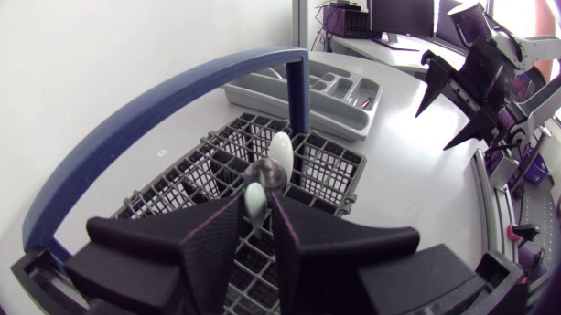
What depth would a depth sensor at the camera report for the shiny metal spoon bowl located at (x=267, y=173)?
12.1 cm
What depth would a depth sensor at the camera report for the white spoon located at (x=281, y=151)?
13.3 cm
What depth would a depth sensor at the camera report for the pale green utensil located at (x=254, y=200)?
10.2 cm
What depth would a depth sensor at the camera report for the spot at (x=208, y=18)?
61.7 cm
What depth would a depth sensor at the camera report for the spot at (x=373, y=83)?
52.3 cm
